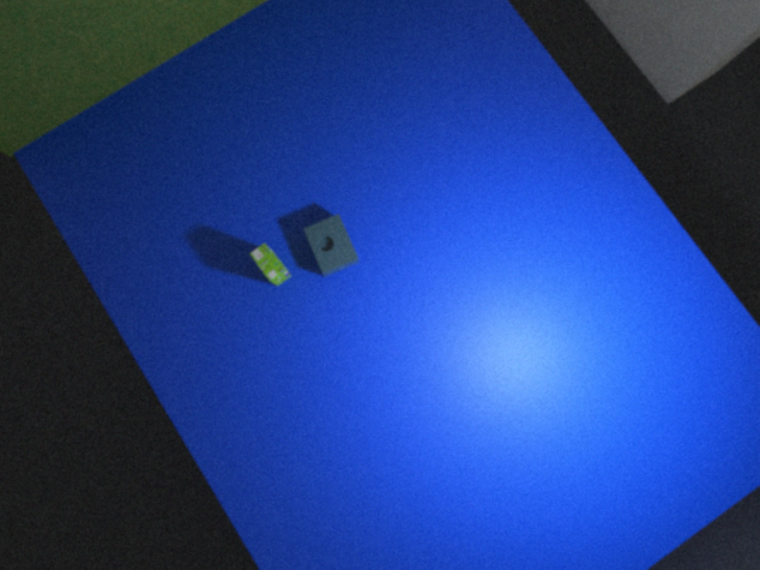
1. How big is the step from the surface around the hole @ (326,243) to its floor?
1.2 centimetres
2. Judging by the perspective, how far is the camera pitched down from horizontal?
83°
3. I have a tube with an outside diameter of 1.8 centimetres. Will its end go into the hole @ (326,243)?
yes
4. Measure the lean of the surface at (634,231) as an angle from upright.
90°
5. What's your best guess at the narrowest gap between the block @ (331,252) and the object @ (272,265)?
6.3 centimetres
